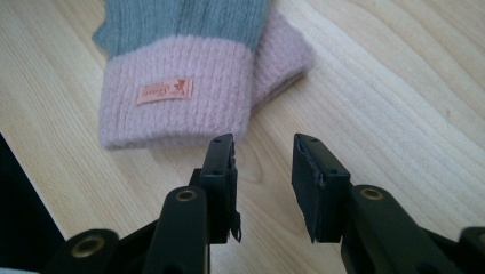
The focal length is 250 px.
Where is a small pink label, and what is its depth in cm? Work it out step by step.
Position in the image: (174, 88)
Edge pixels: (138, 93), (192, 87)
Apparent span = √((192 − 138)² + (93 − 87)²) = 54 px
Real span ≈ 2.7 cm
Distance = focal length × real span / apparent span = 250 × 2.7 / 54 = 12.5 cm
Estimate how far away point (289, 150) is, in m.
0.143
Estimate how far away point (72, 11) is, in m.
0.175
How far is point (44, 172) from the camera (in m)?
0.161
